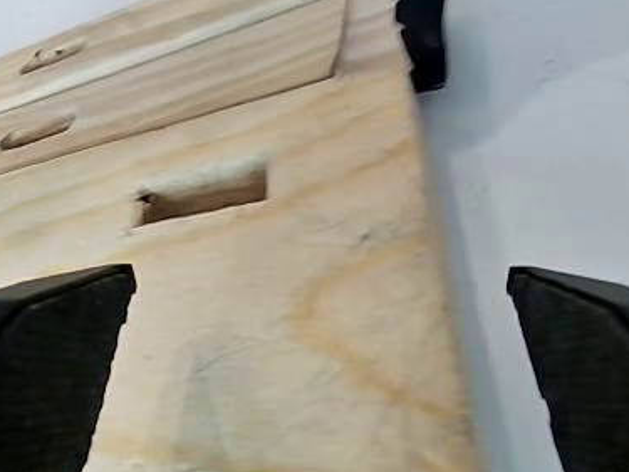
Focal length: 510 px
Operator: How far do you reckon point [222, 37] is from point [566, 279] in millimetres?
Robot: 135
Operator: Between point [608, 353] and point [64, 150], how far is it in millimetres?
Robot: 163
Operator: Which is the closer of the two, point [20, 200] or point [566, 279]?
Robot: point [566, 279]
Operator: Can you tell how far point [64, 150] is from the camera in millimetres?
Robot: 168
